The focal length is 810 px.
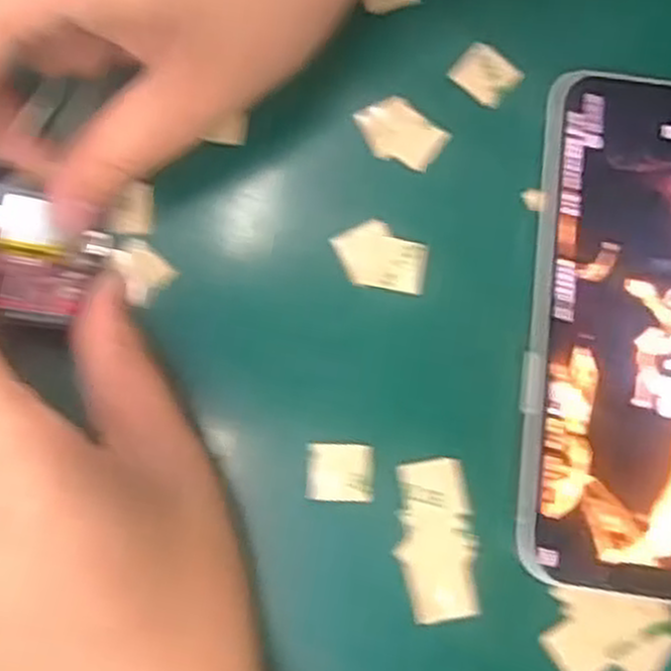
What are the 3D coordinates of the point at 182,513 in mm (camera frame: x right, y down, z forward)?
(-34, 37, 176)

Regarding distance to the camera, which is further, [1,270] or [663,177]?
[663,177]

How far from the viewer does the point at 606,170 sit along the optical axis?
24.4cm

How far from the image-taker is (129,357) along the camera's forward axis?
0.200 metres

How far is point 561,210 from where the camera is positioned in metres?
0.242

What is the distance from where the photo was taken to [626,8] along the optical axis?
272 mm

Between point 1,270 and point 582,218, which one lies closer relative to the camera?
point 1,270

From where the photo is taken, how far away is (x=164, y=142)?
0.640 ft

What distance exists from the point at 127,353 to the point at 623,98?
0.163 m

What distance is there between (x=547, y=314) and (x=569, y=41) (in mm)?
103

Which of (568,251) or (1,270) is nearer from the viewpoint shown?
(1,270)

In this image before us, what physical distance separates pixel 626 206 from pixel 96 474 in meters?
0.169

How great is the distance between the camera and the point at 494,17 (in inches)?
10.84

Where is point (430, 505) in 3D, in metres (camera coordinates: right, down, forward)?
(0.025, 0.046, 0.238)

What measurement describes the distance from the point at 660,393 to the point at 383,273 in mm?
81

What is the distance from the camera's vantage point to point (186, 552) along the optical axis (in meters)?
0.174

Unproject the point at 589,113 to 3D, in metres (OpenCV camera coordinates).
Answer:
(0.074, -0.067, 0.245)

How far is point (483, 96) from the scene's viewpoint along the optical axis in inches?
9.79

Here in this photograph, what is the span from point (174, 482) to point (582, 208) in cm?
14.2

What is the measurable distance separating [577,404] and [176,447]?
0.372ft

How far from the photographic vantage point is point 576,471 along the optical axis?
0.773 ft
